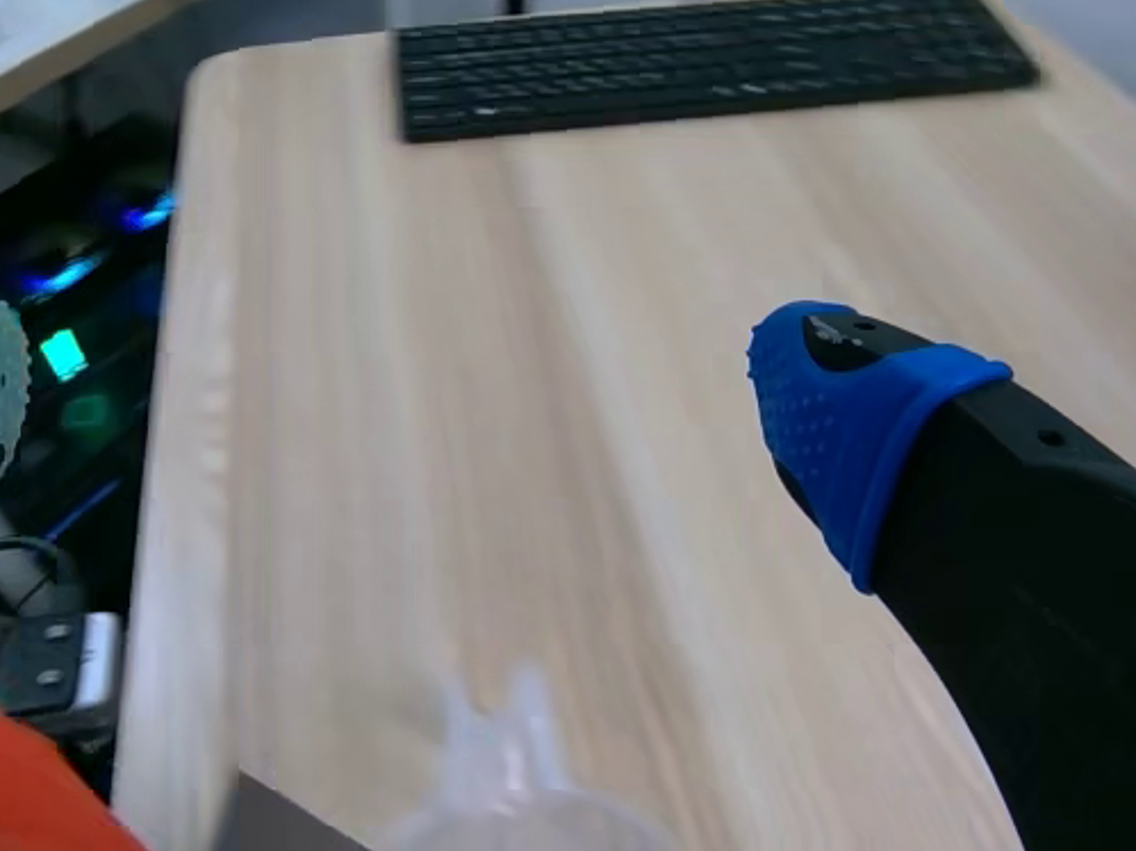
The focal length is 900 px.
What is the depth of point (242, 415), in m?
0.410
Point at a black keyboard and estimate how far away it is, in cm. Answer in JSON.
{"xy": [711, 58], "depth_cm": 58.0}
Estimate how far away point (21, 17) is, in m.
0.676
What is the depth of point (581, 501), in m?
0.371
